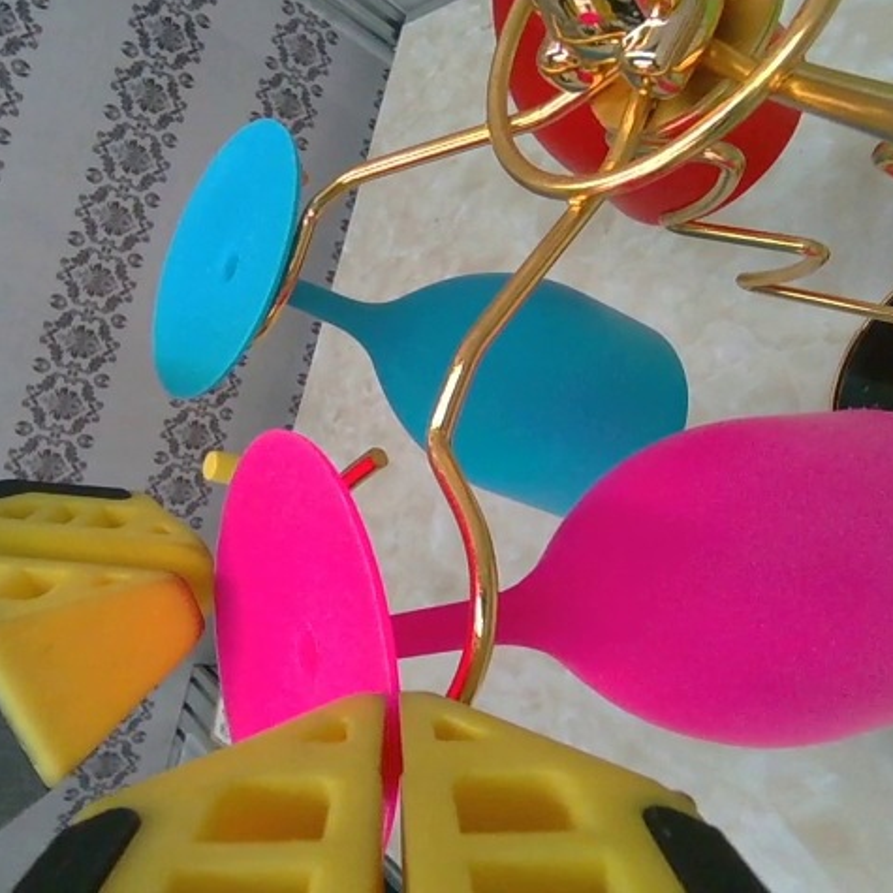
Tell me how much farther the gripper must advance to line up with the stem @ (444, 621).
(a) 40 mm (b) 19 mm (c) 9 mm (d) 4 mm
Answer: (a)
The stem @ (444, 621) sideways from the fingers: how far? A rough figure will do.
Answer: 10 mm to the right
